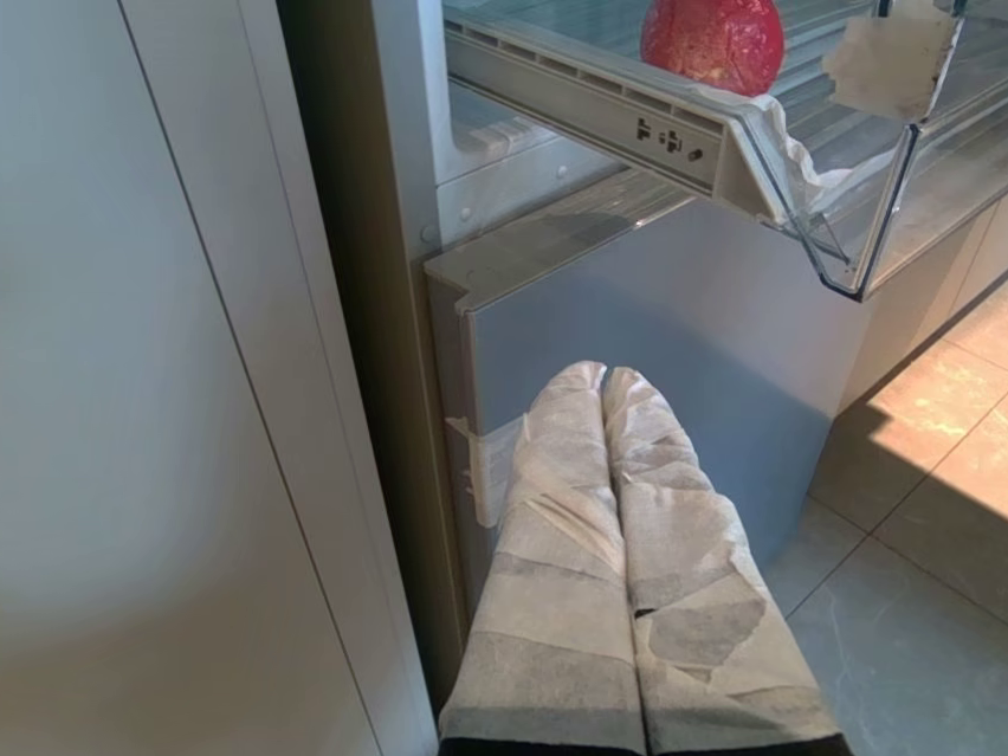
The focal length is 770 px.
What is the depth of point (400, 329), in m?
0.472
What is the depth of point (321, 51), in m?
0.377
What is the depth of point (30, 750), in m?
0.450
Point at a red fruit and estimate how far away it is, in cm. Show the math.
Position in the image: (714, 44)
Endpoints: (640, 48), (784, 48)
Size in the image = 784 − 640 = 144 px
Real size ≈ 7.8 cm
Distance = focal length × real size / size in the image = 770 × 7.8 / 144 = 41.7 cm
